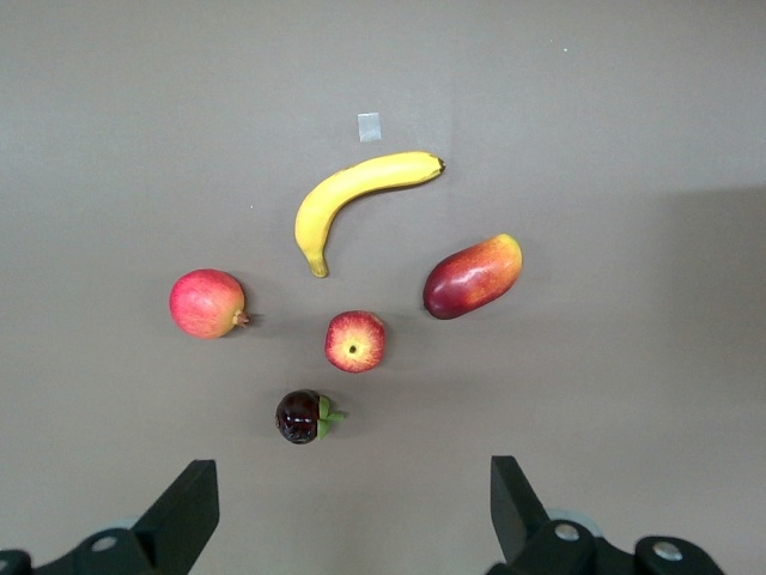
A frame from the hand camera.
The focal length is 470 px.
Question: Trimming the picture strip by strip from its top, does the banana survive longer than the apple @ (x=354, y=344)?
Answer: no

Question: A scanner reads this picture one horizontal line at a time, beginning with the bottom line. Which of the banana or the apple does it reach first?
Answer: the apple

